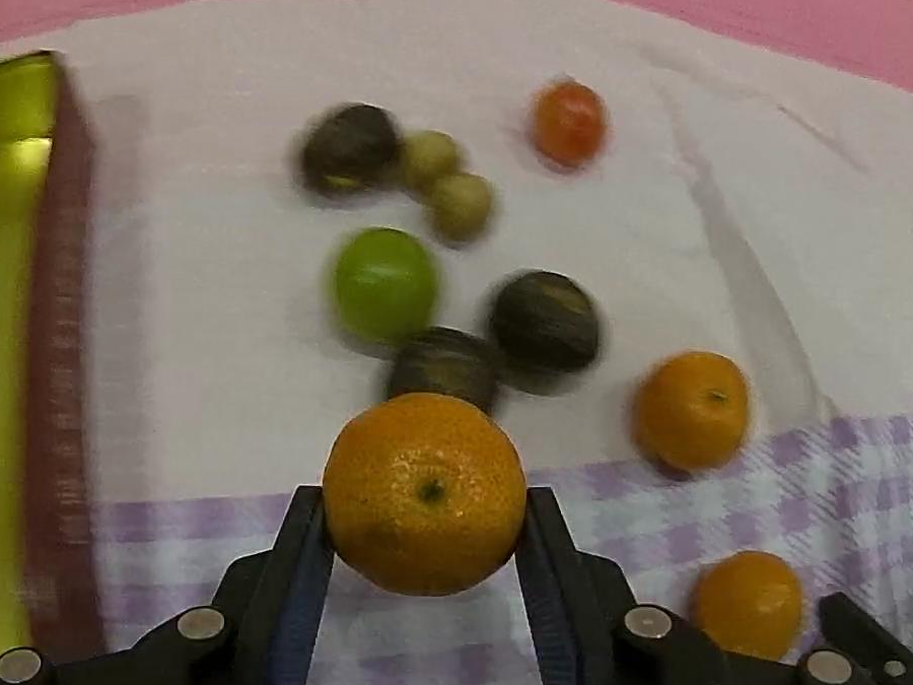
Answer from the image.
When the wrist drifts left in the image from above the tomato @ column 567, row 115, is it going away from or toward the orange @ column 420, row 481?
toward

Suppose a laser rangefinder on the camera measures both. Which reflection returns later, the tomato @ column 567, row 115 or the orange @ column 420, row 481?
the tomato

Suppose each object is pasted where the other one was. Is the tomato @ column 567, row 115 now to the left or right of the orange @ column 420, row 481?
left

